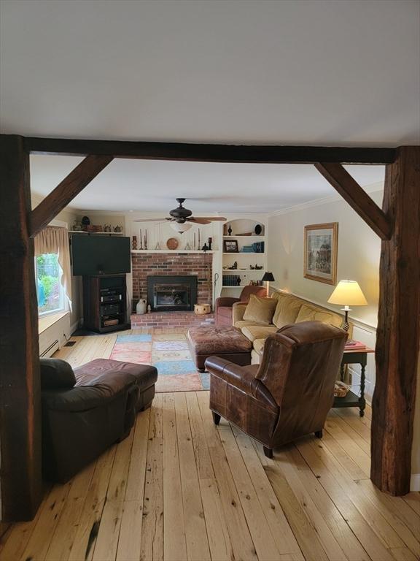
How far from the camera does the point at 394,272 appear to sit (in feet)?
7.54

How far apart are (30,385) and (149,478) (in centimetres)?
113

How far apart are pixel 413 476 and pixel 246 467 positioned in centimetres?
115

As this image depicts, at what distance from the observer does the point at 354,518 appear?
2238mm

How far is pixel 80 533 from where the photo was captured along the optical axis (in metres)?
2.10

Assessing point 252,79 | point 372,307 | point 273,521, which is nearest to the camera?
point 252,79

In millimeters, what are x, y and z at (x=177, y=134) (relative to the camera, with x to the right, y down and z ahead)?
(-187, -837, 2068)

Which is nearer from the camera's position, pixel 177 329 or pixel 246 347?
pixel 246 347

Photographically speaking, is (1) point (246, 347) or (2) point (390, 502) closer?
(2) point (390, 502)

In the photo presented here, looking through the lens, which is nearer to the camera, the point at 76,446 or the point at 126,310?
the point at 76,446

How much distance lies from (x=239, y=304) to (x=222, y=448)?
3308 millimetres

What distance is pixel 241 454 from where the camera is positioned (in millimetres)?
2916

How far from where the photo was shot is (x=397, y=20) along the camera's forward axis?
104 centimetres

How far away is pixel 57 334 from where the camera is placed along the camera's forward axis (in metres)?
5.73

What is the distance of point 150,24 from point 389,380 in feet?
7.72

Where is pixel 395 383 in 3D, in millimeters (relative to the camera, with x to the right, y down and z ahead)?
(1217, 672, 2355)

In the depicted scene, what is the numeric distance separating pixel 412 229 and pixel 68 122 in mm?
2125

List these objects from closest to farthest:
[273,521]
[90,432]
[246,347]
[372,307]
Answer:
[273,521], [90,432], [372,307], [246,347]

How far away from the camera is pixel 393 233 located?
7.58ft

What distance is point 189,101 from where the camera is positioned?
5.30ft

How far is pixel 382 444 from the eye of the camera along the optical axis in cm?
244

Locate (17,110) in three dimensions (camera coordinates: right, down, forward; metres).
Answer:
(-0.92, -0.81, 1.71)

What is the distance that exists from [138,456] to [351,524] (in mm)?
1604
